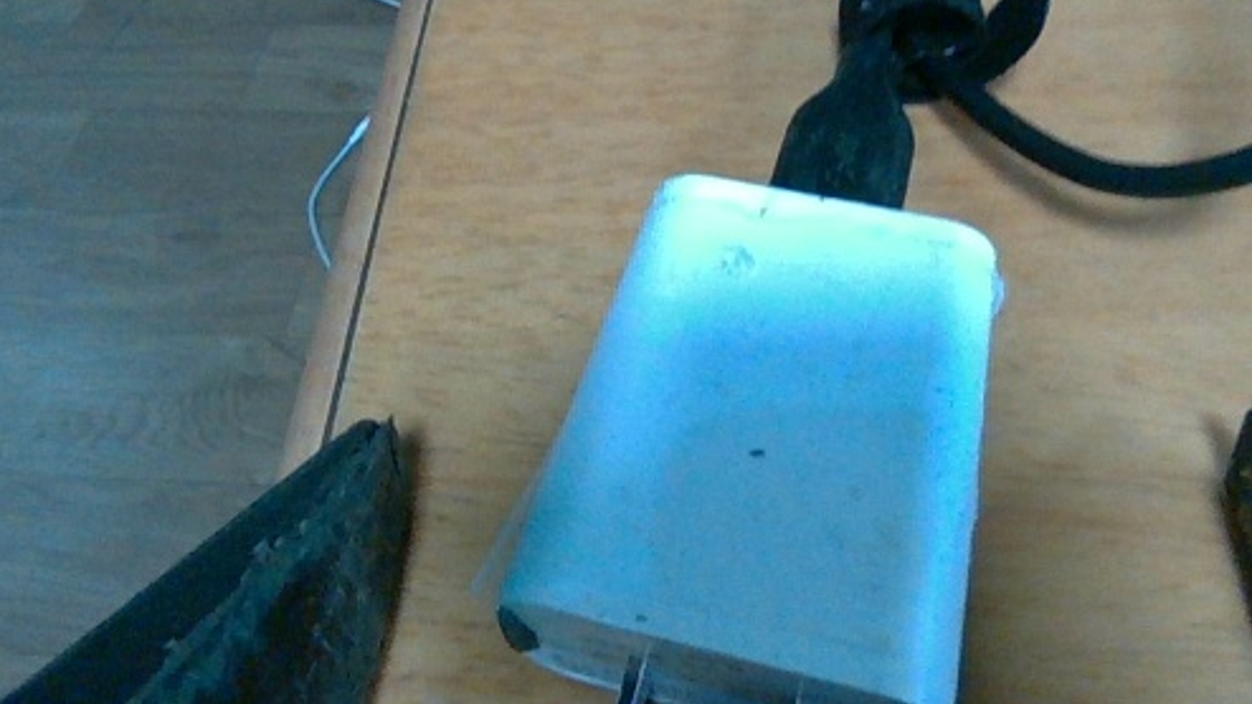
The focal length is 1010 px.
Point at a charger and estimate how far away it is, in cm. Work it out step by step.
Position in the image: (746, 533)
Edges: (531, 502), (969, 550)
Size in the image = sqrt((969 - 531)^2 + (550 - 502)^2) = 441 px
Actual size: about 3.8 cm
Distance = focal length * actual size / size in the image = 1010 * 3.8 / 441 = 8.7 cm
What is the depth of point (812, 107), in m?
0.12
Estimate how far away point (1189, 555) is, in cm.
10.5
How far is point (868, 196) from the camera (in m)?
0.11
